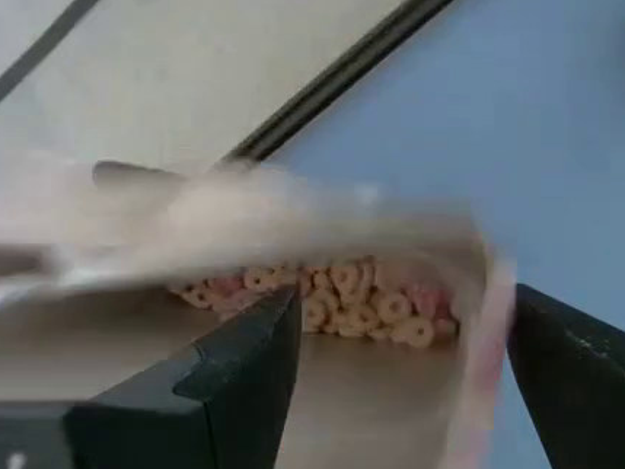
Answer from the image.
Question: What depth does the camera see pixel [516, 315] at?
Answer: About 9.3 cm.

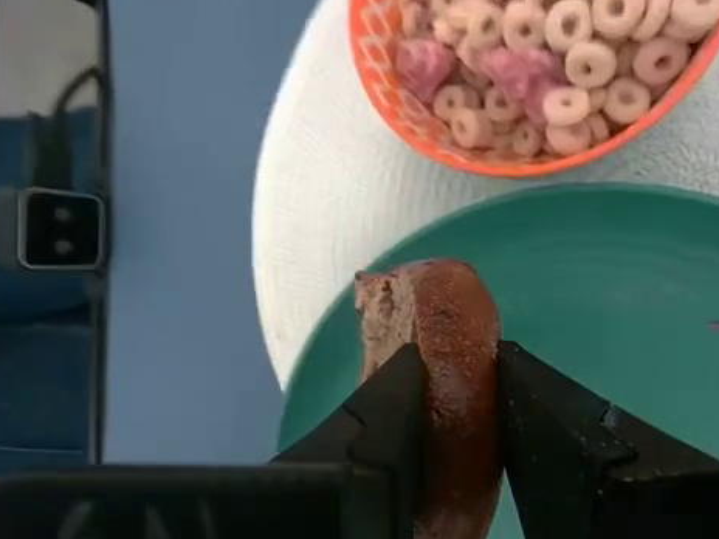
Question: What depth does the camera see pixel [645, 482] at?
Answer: About 4.7 cm.

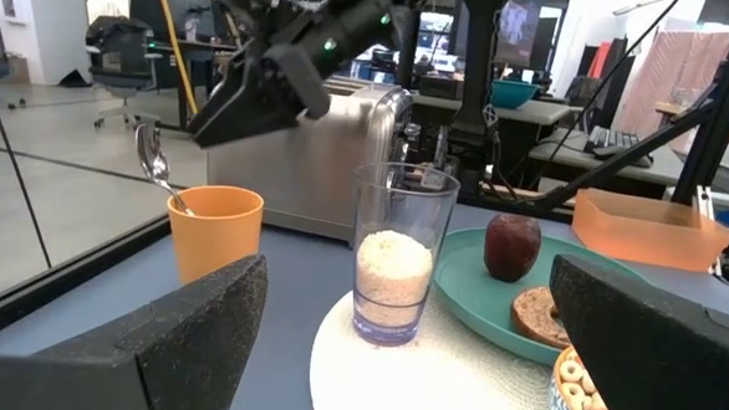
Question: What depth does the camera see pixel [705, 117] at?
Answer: About 64.3 cm.

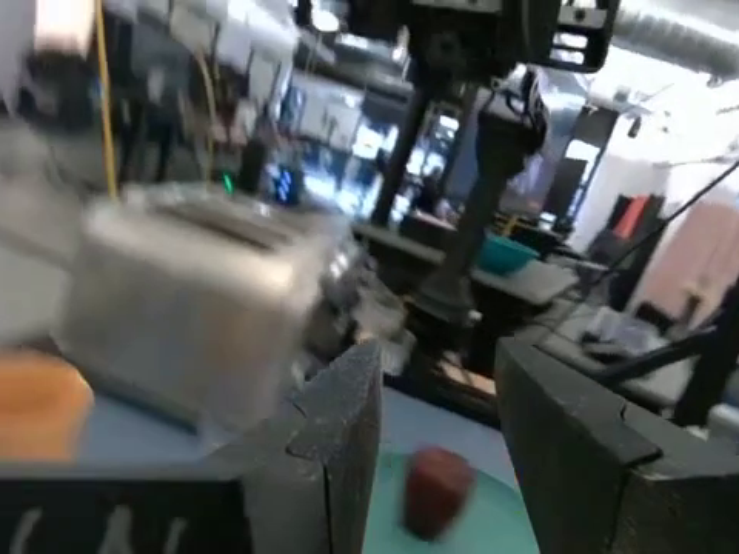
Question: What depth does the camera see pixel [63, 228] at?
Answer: About 339.0 cm.

